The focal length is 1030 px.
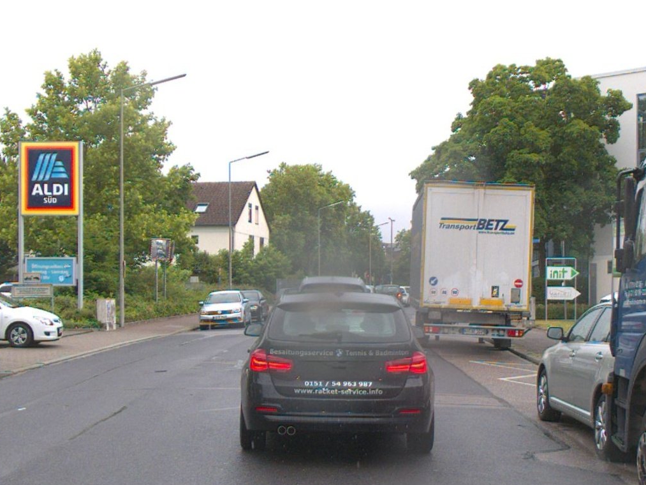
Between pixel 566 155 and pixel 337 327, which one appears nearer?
pixel 337 327

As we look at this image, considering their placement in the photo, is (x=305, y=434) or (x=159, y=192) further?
(x=159, y=192)

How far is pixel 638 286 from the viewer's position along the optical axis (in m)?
7.79

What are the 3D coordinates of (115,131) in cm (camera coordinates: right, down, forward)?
(-928, -471, 4618)

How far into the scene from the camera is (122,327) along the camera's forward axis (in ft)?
123

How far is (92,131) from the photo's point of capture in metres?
46.6

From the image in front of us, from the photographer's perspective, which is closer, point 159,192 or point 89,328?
point 89,328

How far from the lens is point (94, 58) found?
47900 millimetres

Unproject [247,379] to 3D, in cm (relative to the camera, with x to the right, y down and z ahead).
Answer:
(-63, 108, 854)

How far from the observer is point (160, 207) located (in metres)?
55.2

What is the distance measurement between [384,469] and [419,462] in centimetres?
54

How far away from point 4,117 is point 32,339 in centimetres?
2266

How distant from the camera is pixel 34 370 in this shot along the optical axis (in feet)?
67.3

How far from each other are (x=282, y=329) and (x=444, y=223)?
50.8ft

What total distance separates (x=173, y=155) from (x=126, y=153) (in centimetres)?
258

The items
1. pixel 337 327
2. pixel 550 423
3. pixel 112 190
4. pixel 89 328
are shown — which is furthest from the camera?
pixel 112 190

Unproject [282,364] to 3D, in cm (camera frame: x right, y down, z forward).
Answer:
(-34, 97, 861)

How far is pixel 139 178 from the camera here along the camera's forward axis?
48.9 metres

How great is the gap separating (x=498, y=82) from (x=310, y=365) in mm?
50299

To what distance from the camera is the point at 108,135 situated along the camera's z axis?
46.8 m

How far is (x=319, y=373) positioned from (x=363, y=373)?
366mm

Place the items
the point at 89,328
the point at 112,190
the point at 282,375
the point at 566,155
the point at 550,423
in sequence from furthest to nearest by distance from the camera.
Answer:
the point at 566,155
the point at 112,190
the point at 89,328
the point at 550,423
the point at 282,375

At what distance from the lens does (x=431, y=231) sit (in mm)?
23783
